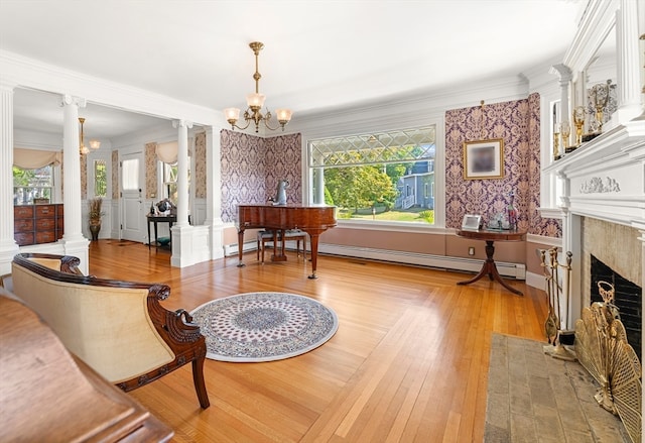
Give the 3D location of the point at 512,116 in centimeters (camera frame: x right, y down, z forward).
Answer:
(246, -136, 398)

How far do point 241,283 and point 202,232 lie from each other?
5.73ft

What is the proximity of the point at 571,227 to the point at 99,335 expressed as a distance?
3021 mm

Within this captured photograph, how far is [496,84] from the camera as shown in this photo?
4.01 metres

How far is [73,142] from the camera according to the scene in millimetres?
3633

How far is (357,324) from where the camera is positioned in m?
2.71

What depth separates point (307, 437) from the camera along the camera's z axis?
4.74 ft

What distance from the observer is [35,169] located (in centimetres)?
672

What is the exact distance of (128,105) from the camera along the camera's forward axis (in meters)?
4.13

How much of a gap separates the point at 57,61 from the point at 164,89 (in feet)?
3.69

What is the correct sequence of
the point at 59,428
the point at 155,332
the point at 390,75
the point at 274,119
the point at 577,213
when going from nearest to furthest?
1. the point at 59,428
2. the point at 155,332
3. the point at 577,213
4. the point at 390,75
5. the point at 274,119

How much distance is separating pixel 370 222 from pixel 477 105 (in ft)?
7.65

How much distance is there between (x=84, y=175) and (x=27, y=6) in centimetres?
637

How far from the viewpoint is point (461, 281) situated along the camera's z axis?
3945 mm

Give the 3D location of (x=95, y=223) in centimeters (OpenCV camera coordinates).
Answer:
(-553, 5, 748)

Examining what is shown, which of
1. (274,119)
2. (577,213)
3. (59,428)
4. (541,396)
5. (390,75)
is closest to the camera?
(59,428)

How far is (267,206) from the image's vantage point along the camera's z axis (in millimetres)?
4375

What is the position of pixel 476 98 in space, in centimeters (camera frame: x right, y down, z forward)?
(211, -169, 421)

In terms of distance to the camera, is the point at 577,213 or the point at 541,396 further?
the point at 577,213

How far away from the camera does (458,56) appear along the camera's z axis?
129 inches

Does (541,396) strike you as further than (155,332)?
Yes

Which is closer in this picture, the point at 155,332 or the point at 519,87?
the point at 155,332

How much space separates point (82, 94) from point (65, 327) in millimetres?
3616
